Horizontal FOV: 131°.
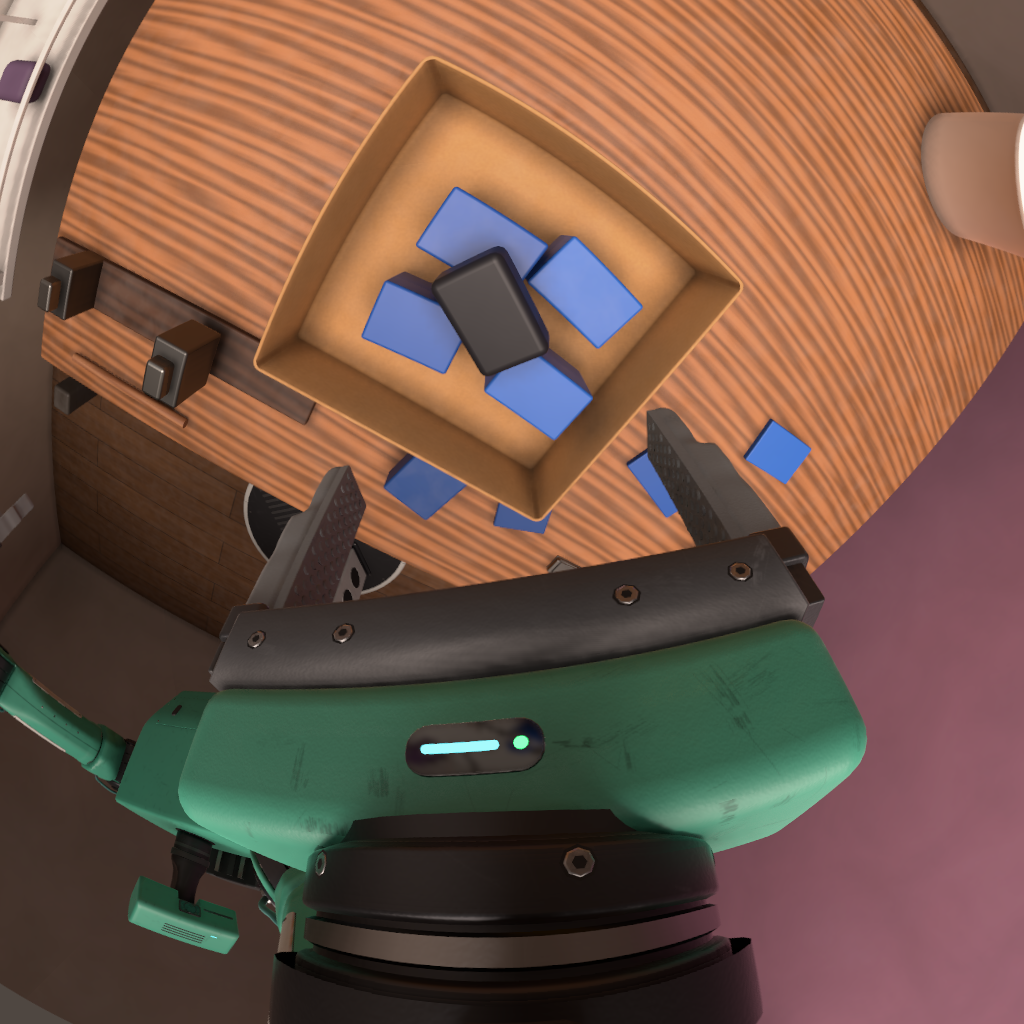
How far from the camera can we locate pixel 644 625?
6.6cm

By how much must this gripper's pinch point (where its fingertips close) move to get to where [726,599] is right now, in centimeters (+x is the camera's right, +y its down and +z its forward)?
(4.0, 3.4, -9.7)

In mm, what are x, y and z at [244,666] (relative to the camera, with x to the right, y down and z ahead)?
(-51, 30, 72)

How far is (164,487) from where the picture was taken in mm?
1515

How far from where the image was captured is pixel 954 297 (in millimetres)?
491

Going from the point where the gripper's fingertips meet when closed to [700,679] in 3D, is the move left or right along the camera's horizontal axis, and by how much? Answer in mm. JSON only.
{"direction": "right", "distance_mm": 31}

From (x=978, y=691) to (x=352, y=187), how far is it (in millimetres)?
1567

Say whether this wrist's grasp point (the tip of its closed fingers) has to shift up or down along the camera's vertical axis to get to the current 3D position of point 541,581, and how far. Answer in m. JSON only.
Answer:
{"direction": "down", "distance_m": 0.032}

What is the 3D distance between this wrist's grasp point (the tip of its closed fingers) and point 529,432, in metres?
0.514

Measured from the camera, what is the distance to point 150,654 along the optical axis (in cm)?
175.0

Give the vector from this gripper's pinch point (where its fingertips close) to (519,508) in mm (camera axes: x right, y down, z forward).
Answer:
(15, 15, 425)

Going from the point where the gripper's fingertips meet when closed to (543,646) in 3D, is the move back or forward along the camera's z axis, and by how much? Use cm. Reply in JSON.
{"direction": "back", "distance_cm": 9.7}

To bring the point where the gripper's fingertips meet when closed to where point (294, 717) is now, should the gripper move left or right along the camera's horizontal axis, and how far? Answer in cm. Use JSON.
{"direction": "left", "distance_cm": 3.0}

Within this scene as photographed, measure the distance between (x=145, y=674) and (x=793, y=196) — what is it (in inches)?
113.95

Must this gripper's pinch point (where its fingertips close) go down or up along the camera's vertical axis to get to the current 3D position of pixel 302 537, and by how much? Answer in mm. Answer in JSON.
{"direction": "down", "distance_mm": 27}

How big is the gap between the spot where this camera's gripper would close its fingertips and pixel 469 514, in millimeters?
599

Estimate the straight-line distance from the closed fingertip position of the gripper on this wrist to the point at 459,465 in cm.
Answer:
41.6

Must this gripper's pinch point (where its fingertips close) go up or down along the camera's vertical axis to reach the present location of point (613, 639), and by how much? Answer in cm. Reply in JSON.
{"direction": "down", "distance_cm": 3.9}

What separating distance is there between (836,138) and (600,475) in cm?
69.4

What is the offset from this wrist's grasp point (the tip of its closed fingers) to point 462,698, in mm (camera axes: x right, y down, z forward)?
(-2, 47, -103)
